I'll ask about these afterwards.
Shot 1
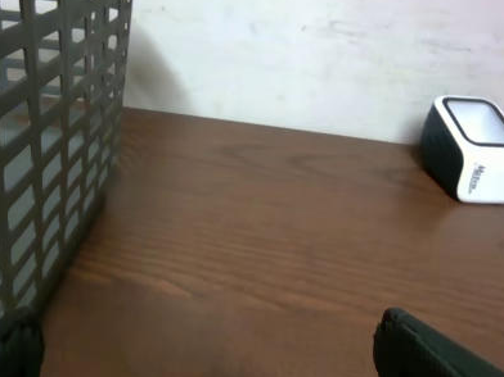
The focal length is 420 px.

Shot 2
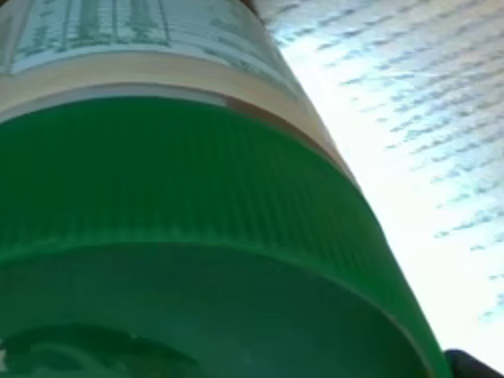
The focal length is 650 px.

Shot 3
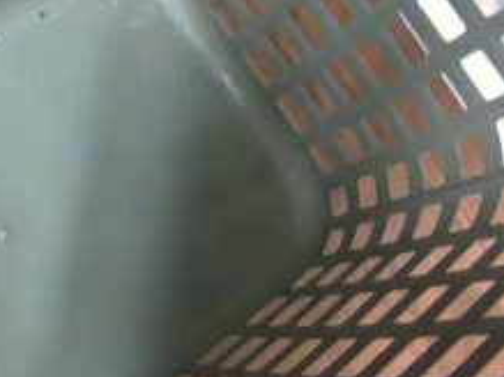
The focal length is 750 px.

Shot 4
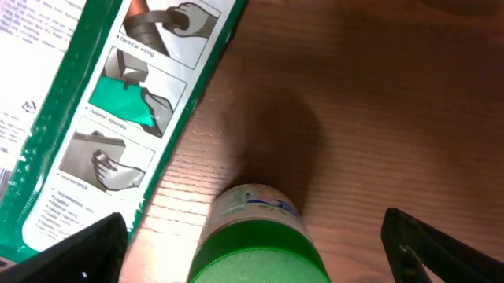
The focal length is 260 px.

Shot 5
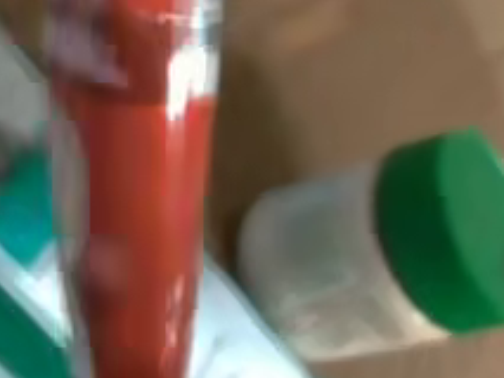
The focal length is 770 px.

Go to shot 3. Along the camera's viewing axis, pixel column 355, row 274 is 373 millimetres out.
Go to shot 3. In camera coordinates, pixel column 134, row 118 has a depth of 393 millimetres.
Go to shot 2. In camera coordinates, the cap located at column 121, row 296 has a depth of 58 millimetres.
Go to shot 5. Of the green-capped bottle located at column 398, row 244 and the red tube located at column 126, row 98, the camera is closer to the red tube.
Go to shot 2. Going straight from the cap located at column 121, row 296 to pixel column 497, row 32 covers 111 millimetres.
